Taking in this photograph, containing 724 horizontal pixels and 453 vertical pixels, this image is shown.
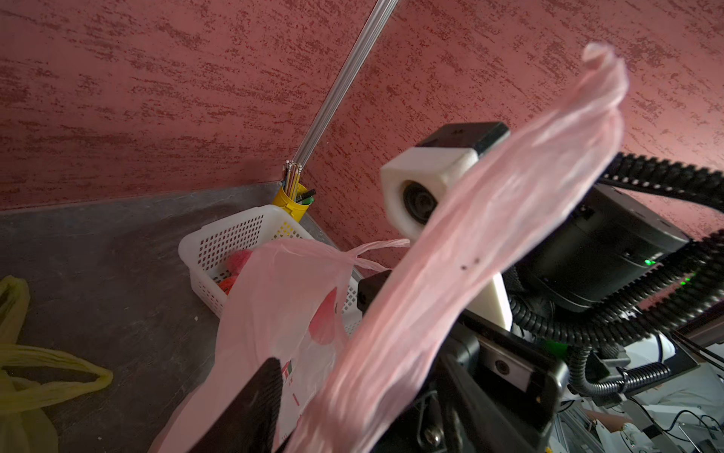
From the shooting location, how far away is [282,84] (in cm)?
63.0

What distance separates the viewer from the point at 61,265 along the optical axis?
0.385 metres

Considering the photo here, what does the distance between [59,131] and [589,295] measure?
25.30 inches

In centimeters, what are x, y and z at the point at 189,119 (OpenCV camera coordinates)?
(-34.3, -19.8, 51.3)

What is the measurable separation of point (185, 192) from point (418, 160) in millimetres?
684

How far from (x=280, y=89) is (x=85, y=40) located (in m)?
0.354

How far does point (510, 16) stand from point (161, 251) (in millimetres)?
895

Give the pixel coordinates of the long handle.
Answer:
(490, 255)

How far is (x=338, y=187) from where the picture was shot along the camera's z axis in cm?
88.5

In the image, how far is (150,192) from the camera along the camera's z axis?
22.63 inches

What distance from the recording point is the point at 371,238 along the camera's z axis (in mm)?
866

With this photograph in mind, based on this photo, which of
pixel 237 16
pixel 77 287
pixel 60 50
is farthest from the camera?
pixel 237 16

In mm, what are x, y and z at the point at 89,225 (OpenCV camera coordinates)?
(-471, 1, 444)

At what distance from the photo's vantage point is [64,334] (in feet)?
1.117

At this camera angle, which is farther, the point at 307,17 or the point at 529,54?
the point at 529,54

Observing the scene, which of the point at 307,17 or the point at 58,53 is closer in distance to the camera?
the point at 58,53

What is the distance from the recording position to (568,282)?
140mm

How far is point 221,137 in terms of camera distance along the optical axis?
601 mm
